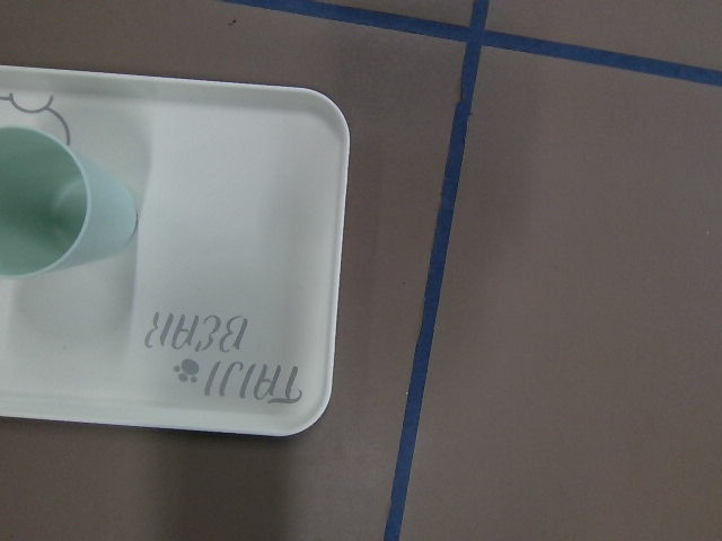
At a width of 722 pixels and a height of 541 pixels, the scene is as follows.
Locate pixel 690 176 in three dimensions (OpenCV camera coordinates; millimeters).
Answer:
(223, -63, 353)

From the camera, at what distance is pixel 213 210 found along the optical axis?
1.130 feet

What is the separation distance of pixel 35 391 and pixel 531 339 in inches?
13.04

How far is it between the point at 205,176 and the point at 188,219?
30 millimetres

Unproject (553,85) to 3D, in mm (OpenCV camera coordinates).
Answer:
(128, -124, 350)

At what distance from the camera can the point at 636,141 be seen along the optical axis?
0.352m

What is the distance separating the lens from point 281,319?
0.346 m

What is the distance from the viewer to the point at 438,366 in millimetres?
351

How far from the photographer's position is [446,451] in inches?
13.84

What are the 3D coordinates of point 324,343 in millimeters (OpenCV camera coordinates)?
(-25, 50, 347)

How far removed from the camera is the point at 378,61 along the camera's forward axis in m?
0.347

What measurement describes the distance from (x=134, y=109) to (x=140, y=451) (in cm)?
22.6

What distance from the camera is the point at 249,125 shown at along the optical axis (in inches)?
13.54

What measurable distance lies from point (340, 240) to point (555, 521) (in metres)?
0.240

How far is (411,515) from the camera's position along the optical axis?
1.153 feet

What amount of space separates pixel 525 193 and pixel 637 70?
113mm

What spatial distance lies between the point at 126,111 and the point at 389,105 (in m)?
0.173

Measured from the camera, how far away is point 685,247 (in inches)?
13.93
